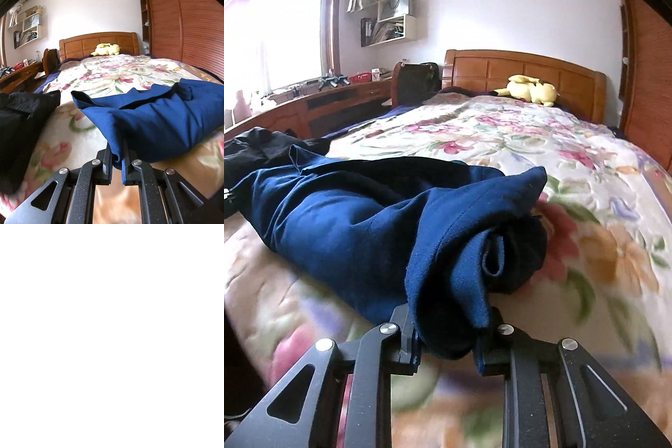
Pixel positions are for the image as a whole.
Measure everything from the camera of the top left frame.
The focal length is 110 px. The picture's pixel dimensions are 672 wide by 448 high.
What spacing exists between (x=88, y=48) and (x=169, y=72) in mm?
1412

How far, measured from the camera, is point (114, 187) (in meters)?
0.14

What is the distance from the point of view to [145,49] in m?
1.86

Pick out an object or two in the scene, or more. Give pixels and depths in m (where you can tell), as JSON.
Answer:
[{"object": "desk", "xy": [11, 77]}, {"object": "wooden headboard", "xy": [98, 41], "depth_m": 1.552}, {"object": "floral blanket", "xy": [113, 75], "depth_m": 0.679}, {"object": "wooden wardrobe", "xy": [197, 39]}, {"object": "black garment", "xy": [11, 130]}, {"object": "large navy blue garment", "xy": [163, 117]}]

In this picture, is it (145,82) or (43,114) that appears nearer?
(43,114)

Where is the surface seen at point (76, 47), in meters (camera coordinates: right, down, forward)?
(-0.616, -1.103, 1.496)

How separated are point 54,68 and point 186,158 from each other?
153.0cm

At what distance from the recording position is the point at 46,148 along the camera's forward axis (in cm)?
21.4

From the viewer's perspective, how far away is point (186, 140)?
0.448ft

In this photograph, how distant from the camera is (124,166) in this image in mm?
71

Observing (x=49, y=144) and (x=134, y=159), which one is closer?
(x=134, y=159)

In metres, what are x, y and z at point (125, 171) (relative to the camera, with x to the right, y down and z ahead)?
(0.009, 0.042, 0.067)

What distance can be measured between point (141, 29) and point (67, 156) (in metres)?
2.36

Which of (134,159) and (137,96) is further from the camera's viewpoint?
(137,96)

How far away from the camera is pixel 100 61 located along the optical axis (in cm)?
128.5

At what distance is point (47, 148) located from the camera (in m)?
0.21

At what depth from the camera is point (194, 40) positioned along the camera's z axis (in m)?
0.71
